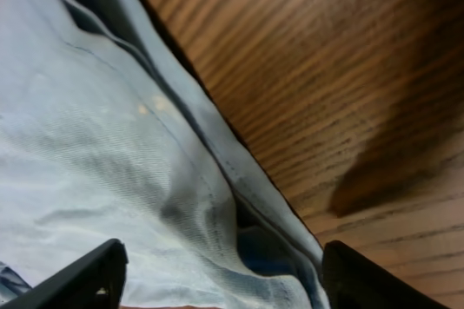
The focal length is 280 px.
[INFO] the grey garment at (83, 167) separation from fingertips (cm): 7
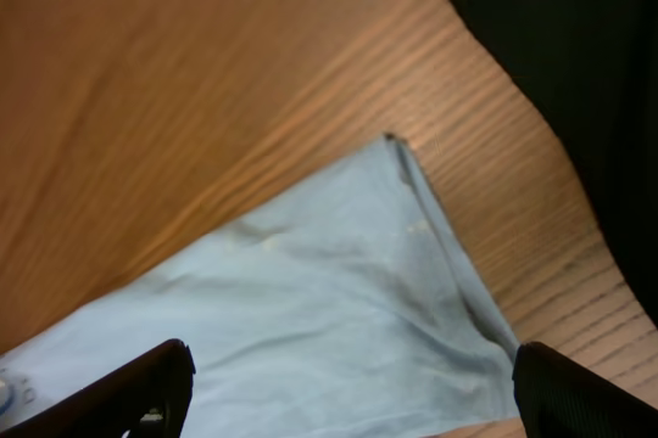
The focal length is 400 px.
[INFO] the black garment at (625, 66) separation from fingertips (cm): 19
